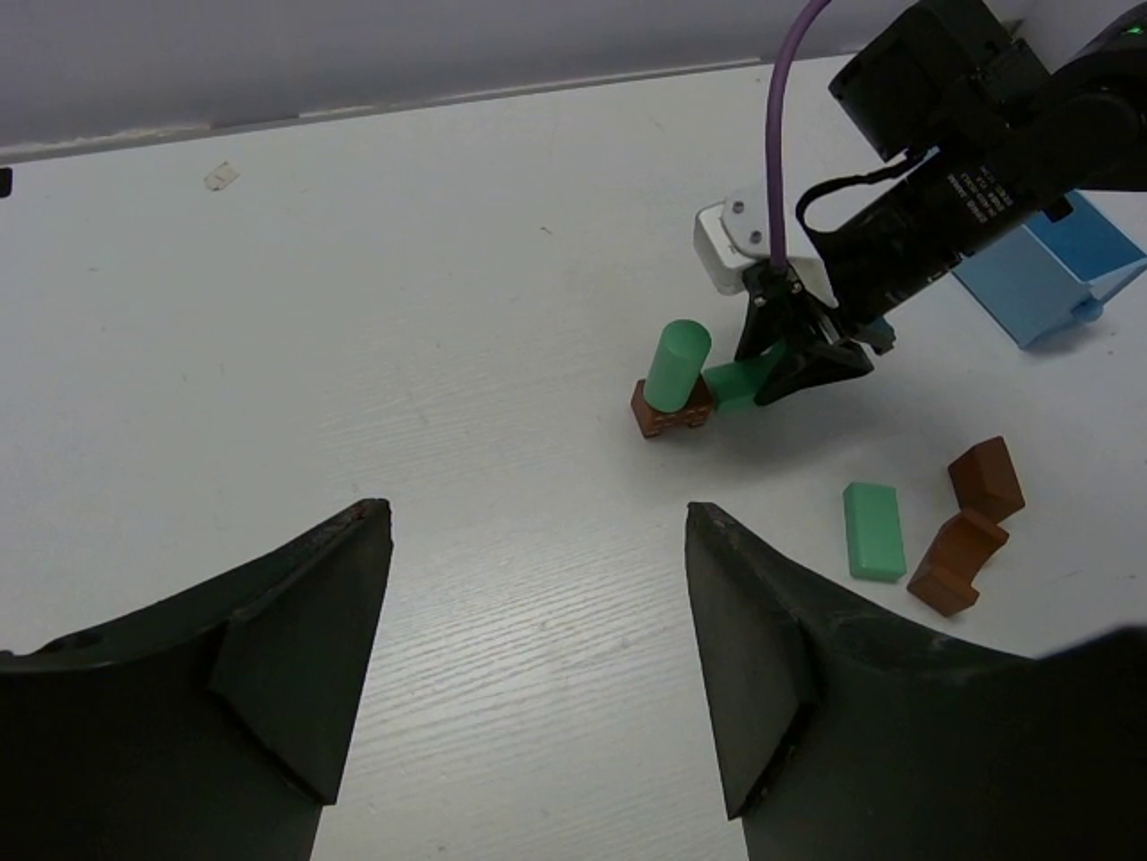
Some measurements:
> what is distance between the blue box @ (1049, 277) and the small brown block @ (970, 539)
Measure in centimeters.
21.7 cm
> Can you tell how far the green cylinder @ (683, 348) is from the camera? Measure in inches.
15.9 in
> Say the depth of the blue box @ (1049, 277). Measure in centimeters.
50.7 cm
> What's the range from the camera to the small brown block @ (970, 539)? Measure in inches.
17.2 in
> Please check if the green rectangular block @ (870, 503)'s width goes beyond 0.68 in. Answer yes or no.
yes
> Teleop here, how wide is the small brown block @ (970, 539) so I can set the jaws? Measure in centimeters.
3.3 cm
